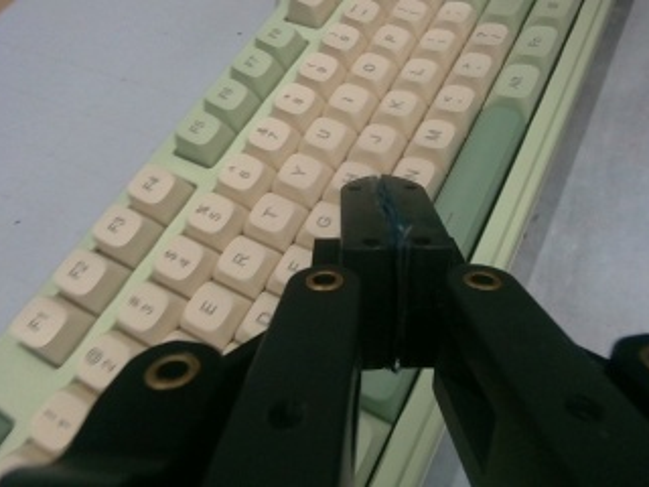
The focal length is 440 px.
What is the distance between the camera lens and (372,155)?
0.517 ft

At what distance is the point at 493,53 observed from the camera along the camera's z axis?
0.561ft

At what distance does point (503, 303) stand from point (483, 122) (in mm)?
105

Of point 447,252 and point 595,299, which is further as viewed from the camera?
point 595,299

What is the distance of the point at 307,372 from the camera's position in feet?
0.19

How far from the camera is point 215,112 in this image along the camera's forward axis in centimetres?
17.8

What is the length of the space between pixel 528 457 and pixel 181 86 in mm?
252

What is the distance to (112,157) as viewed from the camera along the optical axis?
0.23m

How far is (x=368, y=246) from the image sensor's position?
0.09 metres

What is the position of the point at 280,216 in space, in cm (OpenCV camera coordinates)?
(-1.5, -0.9, 15.3)

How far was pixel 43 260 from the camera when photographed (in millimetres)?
210

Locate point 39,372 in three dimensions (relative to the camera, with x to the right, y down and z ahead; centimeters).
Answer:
(-9.1, 4.1, 14.7)

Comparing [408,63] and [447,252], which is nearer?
[447,252]

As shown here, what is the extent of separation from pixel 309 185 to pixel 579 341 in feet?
0.34

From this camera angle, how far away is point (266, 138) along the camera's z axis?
16.7 cm

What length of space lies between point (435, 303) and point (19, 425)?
0.13 metres

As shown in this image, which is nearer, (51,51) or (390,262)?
(390,262)

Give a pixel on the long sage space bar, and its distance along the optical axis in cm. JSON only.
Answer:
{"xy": [477, 167], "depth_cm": 14.7}
